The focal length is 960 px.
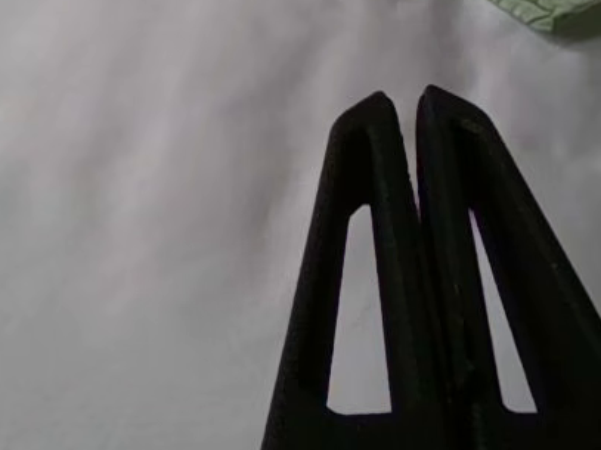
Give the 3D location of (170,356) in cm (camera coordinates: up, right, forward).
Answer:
(-4.4, -4.4, 32.7)

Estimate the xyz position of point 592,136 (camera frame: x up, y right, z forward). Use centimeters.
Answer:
(3.6, 11.7, 37.9)

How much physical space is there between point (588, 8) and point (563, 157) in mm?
85

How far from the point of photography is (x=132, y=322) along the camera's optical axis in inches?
13.04

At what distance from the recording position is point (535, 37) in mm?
406

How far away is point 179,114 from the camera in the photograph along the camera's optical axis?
0.366 m

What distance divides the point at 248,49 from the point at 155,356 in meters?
0.132

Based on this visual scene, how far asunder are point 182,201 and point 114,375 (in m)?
0.067

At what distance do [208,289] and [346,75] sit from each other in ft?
0.352

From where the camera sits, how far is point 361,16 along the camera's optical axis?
40.1 cm

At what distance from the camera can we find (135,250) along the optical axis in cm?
34.1

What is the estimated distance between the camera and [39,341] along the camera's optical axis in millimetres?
328

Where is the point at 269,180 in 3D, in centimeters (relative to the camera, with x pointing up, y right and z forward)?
(1.7, -1.2, 35.5)

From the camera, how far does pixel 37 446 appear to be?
313mm

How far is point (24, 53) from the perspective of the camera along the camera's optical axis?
14.64 inches

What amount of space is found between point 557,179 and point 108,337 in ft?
0.583

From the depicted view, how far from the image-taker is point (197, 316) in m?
0.332
